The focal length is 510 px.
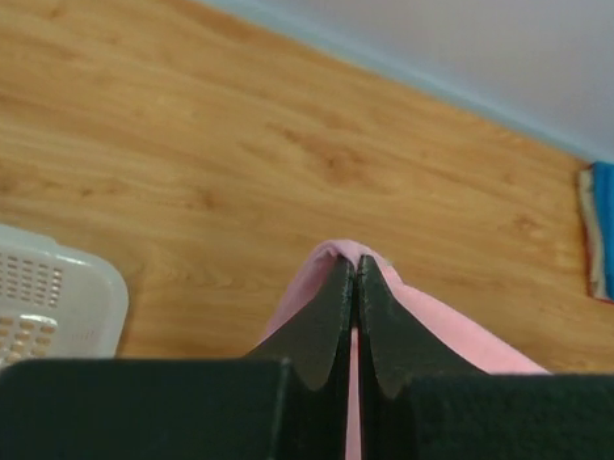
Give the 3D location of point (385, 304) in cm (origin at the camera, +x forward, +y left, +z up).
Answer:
(10.6, -1.6, -1.5)

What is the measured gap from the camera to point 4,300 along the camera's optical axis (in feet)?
1.465

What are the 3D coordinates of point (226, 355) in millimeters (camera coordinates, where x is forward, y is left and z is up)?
(517, 77, -122)

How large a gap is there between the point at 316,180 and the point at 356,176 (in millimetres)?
54

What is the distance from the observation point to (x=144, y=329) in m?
0.496

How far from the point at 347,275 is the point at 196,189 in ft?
1.453

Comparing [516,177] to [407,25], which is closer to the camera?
[407,25]

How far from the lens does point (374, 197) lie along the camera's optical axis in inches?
24.88

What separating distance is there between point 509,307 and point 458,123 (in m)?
0.270

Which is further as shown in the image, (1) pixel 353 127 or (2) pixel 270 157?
(1) pixel 353 127

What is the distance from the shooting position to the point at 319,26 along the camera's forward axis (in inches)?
25.83

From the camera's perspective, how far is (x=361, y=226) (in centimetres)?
61.5

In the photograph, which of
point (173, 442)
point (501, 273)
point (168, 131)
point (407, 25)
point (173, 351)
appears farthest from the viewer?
point (501, 273)

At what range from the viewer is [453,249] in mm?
658

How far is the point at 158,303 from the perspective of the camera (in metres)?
0.507

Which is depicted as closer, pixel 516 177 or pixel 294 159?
pixel 294 159

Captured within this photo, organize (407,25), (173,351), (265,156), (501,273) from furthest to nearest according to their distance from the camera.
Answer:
(501,273) > (407,25) > (265,156) > (173,351)

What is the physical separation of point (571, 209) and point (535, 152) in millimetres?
105

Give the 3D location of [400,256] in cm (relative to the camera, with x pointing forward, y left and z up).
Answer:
(62.4, -11.6, -3.2)

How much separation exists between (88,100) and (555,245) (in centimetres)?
64.3

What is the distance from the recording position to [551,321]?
689 mm

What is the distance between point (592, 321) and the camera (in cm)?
71.9

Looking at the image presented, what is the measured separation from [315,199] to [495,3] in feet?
1.042
